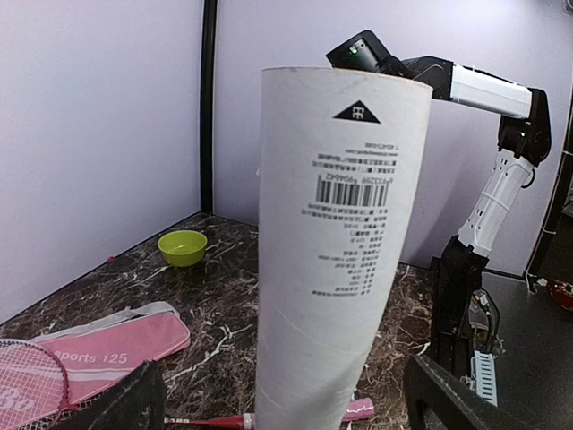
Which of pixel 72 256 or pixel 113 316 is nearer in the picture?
pixel 113 316

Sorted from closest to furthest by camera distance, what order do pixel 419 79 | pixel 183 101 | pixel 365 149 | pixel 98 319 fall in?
pixel 365 149, pixel 419 79, pixel 98 319, pixel 183 101

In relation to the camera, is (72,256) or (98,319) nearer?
(98,319)

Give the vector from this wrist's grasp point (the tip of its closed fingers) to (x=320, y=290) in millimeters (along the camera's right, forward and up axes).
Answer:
(12, 12, 28)

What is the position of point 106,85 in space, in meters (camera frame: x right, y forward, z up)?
(-0.390, 0.575, 0.294)

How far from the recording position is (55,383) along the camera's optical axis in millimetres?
314

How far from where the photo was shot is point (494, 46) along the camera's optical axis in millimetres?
518

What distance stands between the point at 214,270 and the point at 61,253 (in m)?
0.35

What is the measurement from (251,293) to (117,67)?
1.936 feet

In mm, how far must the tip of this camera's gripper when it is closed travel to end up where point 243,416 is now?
309

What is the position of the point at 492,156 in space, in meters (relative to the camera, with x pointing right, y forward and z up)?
(0.519, 0.612, 0.145)

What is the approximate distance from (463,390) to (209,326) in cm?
49.3

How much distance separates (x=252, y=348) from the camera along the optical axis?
46.5 cm

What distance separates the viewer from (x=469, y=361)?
16.47 inches

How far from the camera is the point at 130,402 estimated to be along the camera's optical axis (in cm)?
6.7

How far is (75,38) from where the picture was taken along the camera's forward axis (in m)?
0.47

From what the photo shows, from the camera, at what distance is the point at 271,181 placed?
101mm

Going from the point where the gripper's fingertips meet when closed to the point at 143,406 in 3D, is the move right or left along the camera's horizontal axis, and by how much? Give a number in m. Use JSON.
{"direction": "left", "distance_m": 0.044}

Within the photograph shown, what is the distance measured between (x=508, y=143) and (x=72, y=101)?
2.746ft

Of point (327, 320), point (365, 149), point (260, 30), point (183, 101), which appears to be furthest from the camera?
point (183, 101)

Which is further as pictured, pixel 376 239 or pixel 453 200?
pixel 453 200

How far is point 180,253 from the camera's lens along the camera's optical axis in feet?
2.25

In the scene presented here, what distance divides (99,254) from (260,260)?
0.69m

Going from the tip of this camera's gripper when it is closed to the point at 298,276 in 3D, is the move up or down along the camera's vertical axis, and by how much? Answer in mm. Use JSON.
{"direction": "up", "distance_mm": 33}

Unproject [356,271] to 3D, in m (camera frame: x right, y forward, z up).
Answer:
(0.026, 0.101, -0.019)

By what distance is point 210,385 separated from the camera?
38.9cm

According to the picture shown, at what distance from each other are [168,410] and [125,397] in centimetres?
36.1
